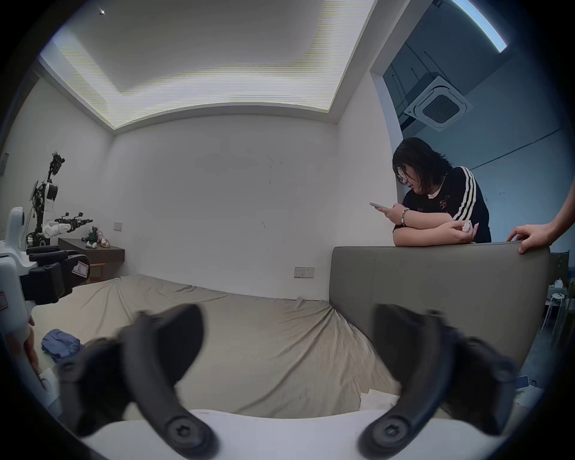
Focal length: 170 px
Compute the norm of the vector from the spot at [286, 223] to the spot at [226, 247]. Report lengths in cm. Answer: 59.0 centimeters
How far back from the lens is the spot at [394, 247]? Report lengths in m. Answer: 0.651 meters
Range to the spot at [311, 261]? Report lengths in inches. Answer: 59.9 inches
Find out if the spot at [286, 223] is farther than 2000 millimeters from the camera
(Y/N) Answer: N
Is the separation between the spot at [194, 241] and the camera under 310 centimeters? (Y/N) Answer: Y
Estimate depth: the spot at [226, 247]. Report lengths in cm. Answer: 146.9 centimeters
